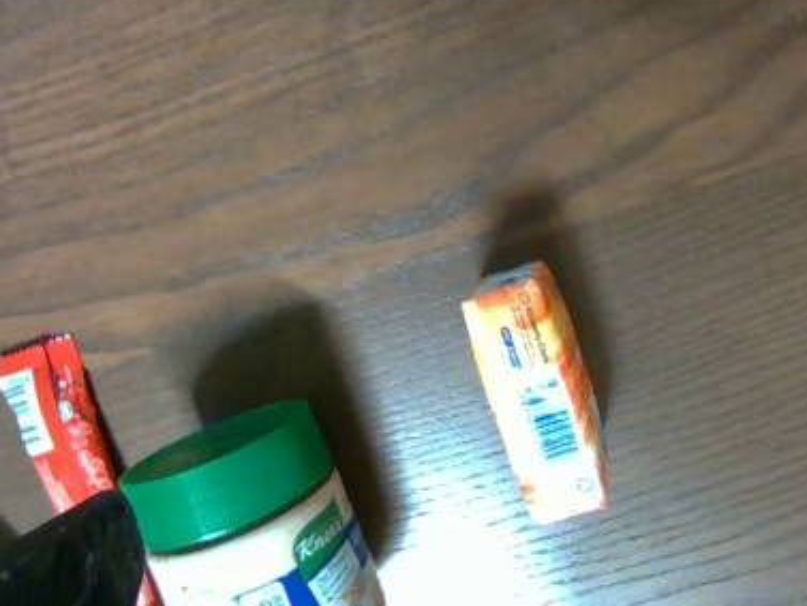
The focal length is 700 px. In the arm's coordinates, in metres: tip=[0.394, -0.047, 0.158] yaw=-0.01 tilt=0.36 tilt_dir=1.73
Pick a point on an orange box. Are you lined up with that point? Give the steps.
Orange box: at (529, 360)
Going straight down, the gripper lands at: (497, 372)
Gap right in the picture ≈ 0.010 m
Gap up in the picture ≈ 0.004 m
Picture right, in the arm's axes = (cos(yaw), sin(yaw)) = (cos(-0.01), sin(-0.01)) = (1.000, -0.010)
Picture up, in the arm's axes = (-sin(yaw), cos(yaw)) = (0.010, 1.000)
Move = gap right × picture right + gap up × picture up = 0.010 × (1.000, -0.010) + 0.004 × (0.010, 1.000) = (0.010, 0.004) m
New position = tip + move = (0.394, -0.047) + (0.010, 0.004) = (0.404, -0.043) m
Distance to move = √(0.010² + 0.004²) = 0.011 m
Lined up (within 0.02 m)? 0.011 < 0.02, so yes
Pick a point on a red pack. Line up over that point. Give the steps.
Red pack: at (39, 369)
Going straight down, the gripper lands at: (497, 372)
Gap right in the picture ≈ -0.180 m
Gap up in the picture ≈ -0.013 m
Picture right, in the arm's axes = (cos(yaw), sin(yaw)) = (cos(-0.01), sin(-0.01)) = (1.000, -0.010)
Picture up, in the arm's axes = (-sin(yaw), cos(yaw)) = (0.010, 1.000)
Move = gap right × picture right + gap up × picture up = -0.180 × (1.000, -0.010) + (-0.013) × (0.010, 1.000) = (-0.180, -0.011) m
New position = tip + move = (0.394, -0.047) + (-0.180, -0.011) = (0.214, -0.058) m
Distance to move = √((-0.180)² + (-0.011)²) = 0.180 m
Already lined up (within 0.02 m)? 0.180 ≥ 0.02, so no
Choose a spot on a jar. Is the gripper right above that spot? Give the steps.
Jar: at (257, 555)
Going straight down, the gripper lands at: (497, 372)
Gap right in the picture ≈ -0.071 m
Gap up in the picture ≈ -0.056 m
Picture right, in the arm's axes = (cos(yaw), sin(yaw)) = (cos(-0.01), sin(-0.01)) = (1.000, -0.010)
Picture up, in the arm's axes = (-sin(yaw), cos(yaw)) = (0.010, 1.000)
Move = gap right × picture right + gap up × picture up = -0.071 × (1.000, -0.010) + (-0.056) × (0.010, 1.000) = (-0.072, -0.055) m
New position = tip + move = (0.394, -0.047) + (-0.072, -0.055) = (0.322, -0.102) m
Distance to move = √((-0.072)² + (-0.055)²) = 0.091 m
Lined up (within 0.02 m)? 0.091 ≥ 0.02, so no
